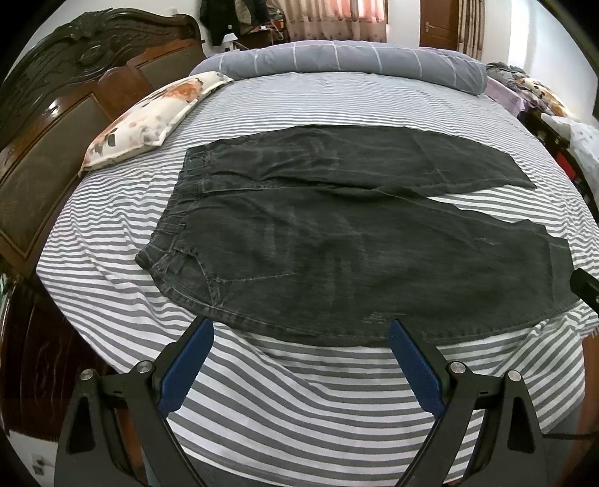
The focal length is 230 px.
- What is the depth value of the spot at x=351, y=128?
- 44.0 centimeters
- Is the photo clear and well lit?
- Yes, the room is bright and the main objects are clear enough to make out.
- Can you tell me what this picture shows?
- A gripper reaches toward a pair of dark pants laid out on a bed with a striped sheet, with a floral pillow and a rolled-up grey blanket also on the bed.
- So how far away from us is the dark pants near x=337, y=239 in this picture?
- 28.4 centimeters
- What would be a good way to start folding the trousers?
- Lay one leg over the other.
- From the camera, how far is the floral pillow near x=149, y=116?
- 46.4 centimeters
